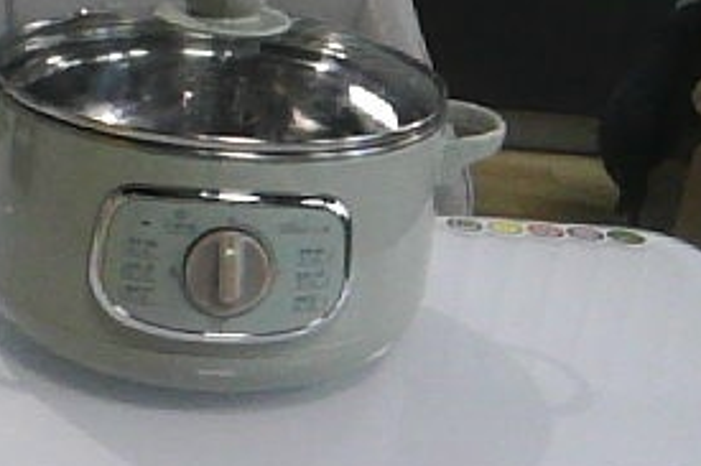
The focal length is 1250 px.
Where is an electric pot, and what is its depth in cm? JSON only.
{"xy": [215, 169], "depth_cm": 55.9}
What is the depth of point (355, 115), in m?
0.60
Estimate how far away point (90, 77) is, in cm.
62.0
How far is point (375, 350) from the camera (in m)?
0.64
